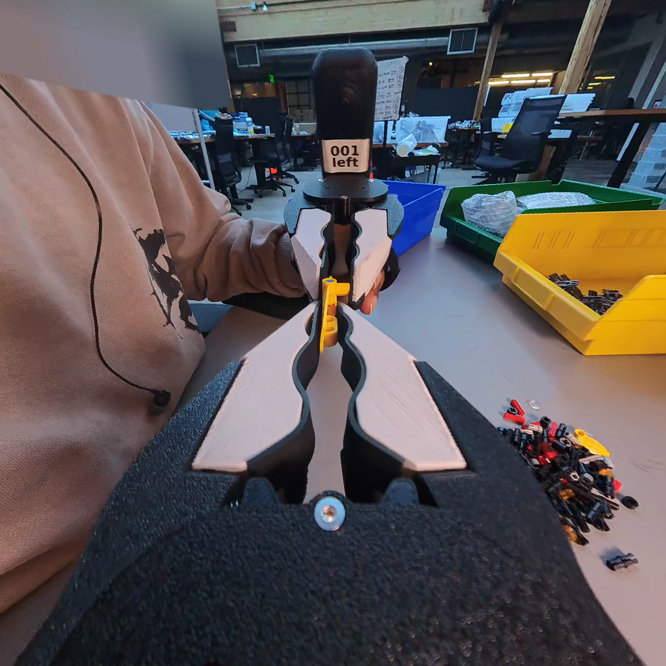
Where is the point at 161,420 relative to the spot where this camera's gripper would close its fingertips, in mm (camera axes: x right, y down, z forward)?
(-152, 93, 96)

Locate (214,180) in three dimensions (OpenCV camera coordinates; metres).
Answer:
(-1.420, -1.826, 3.339)

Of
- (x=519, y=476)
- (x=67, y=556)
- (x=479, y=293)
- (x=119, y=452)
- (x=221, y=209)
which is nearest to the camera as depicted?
(x=519, y=476)

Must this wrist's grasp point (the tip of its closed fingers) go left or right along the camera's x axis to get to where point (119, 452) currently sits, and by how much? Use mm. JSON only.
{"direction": "left", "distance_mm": 157}

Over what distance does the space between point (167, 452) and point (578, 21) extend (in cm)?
837.1

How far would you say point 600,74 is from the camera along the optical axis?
4.818m

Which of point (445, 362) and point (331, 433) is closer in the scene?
point (331, 433)

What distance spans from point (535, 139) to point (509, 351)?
12.250 feet

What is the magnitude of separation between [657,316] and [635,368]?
0.190 ft

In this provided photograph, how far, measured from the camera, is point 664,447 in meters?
0.222

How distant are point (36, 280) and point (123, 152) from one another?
155 millimetres

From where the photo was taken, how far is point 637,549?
0.170m

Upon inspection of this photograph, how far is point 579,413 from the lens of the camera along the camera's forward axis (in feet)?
0.822

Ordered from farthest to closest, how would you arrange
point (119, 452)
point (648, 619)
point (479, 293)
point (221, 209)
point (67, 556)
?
point (479, 293) → point (221, 209) → point (119, 452) → point (67, 556) → point (648, 619)

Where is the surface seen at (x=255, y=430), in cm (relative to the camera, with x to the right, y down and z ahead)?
(-2.0, 2.5, 7.1)

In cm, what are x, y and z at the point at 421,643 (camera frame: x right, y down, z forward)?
(1.2, 4.2, 3.8)

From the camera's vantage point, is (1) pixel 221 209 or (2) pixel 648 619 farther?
(1) pixel 221 209

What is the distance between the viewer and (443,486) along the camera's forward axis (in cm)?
6.0

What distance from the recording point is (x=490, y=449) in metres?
0.067

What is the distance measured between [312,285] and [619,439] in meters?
0.280

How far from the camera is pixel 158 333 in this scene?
0.854ft

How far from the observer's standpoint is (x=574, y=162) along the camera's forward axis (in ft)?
14.568

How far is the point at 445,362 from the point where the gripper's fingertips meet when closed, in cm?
20.5

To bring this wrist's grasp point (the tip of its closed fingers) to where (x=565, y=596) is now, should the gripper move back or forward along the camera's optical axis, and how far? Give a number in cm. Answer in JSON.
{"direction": "back", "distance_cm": 10.8}

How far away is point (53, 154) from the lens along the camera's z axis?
19.6 centimetres

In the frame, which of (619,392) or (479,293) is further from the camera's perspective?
(479,293)

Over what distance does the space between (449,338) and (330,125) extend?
25.5 centimetres
